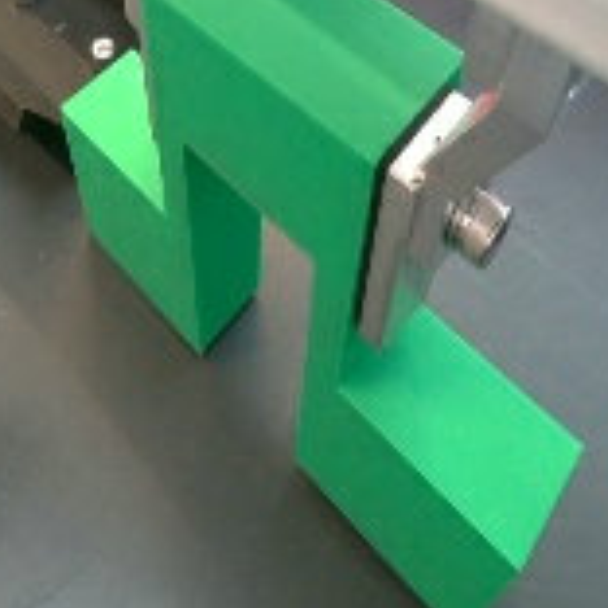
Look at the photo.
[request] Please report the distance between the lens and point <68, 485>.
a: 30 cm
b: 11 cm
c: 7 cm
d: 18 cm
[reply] d
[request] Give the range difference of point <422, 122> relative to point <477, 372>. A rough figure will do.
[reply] -4 cm
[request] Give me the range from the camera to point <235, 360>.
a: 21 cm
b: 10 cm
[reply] a
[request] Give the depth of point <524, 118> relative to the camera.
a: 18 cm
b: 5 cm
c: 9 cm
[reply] c
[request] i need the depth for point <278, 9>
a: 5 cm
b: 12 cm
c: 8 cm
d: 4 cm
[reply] b
